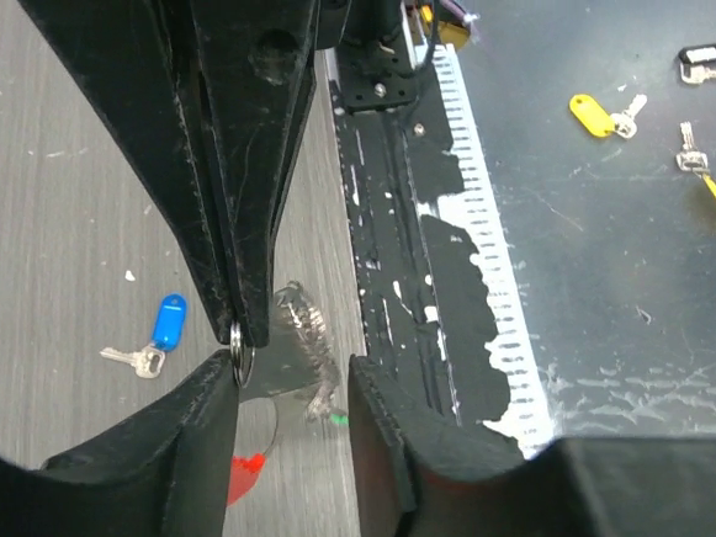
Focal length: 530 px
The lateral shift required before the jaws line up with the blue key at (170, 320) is 10.2cm left.
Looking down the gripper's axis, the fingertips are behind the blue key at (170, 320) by 18.3cm.
